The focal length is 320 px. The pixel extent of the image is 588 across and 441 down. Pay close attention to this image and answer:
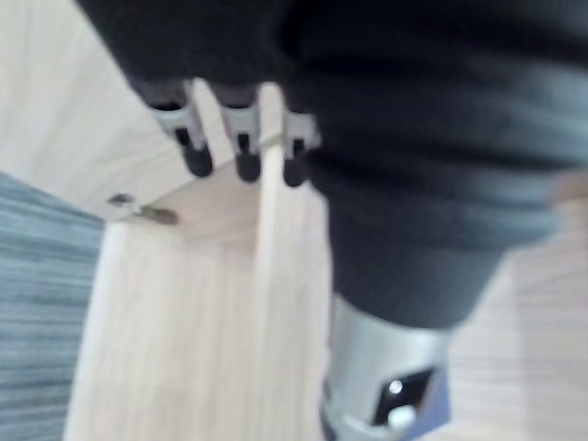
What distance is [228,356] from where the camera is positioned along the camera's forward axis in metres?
0.664

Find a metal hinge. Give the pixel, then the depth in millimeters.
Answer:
[142,207], 490 millimeters

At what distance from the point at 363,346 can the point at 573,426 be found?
1.515 feet

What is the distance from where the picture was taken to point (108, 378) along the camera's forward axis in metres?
0.501

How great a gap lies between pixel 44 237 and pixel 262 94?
0.504 meters

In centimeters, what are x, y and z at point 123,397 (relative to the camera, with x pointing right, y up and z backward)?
(-28.3, -29.2, -50.9)

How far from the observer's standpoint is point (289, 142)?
0.119 m

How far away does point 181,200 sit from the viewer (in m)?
0.451

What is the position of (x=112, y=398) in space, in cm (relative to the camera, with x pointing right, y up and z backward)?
(-29.5, -28.8, -49.9)

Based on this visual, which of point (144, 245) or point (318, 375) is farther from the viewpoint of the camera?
point (144, 245)

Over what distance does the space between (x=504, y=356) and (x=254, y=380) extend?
38.0 cm

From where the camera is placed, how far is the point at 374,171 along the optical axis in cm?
5.2

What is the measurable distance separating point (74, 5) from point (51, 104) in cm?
13.3

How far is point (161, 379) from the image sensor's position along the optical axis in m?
0.557

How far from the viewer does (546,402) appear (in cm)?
39.3

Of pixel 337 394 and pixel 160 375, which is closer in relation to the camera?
pixel 337 394

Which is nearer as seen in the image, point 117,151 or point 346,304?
point 346,304

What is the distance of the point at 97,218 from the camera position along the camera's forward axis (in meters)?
0.604
